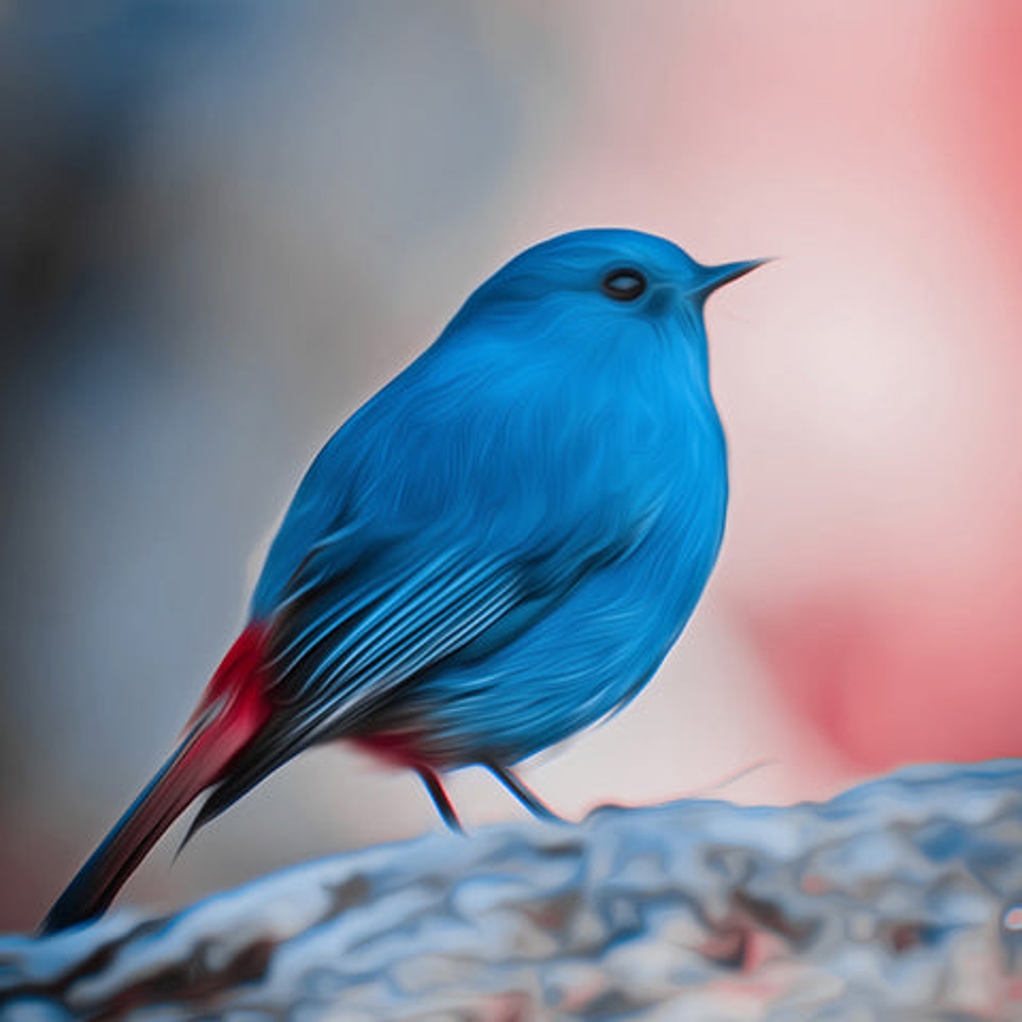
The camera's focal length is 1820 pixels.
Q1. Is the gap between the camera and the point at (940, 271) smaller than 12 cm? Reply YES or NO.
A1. NO

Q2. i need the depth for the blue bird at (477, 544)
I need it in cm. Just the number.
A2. 24.7

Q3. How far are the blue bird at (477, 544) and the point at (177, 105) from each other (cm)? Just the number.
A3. 7.7

